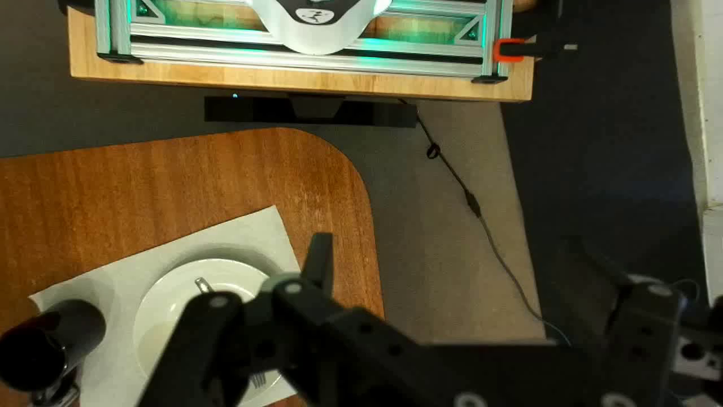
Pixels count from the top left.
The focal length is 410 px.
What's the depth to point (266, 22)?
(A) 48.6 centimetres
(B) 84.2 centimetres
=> A
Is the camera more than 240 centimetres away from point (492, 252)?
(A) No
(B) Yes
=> A
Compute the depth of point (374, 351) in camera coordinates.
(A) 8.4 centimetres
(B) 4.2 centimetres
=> A
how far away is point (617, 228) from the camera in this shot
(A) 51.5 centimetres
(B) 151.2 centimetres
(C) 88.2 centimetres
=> B
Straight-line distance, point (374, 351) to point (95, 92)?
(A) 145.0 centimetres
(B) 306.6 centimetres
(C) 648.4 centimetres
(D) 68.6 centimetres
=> A
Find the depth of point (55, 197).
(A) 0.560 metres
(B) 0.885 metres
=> A
